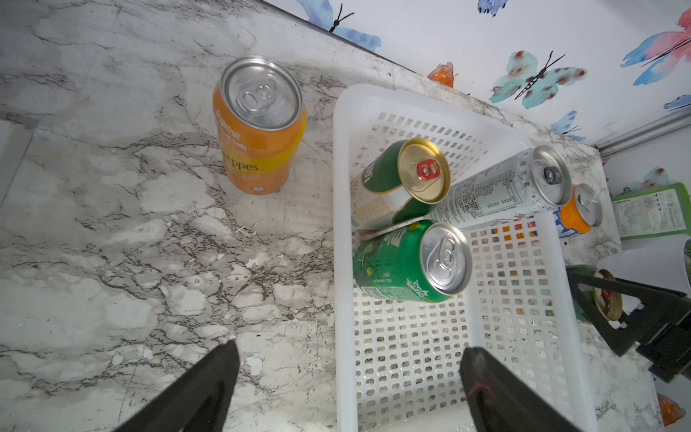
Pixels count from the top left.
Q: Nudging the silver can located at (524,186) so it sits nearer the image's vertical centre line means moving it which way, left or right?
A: Left
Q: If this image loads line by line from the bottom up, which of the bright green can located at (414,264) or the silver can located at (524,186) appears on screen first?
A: The bright green can
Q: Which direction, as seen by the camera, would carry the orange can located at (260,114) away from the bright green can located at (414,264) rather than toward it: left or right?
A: Left
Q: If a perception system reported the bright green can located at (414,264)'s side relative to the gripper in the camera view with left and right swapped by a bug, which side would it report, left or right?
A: Left
